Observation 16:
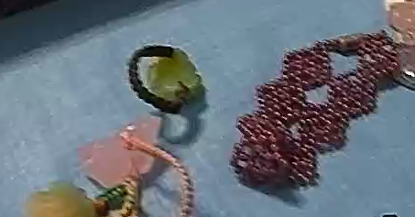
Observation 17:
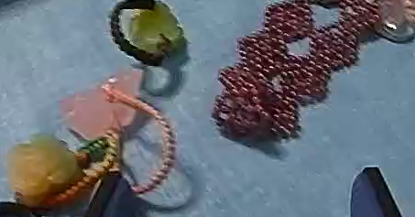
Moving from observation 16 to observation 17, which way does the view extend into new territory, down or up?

down

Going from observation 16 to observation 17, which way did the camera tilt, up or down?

down

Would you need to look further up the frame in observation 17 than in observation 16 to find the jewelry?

yes

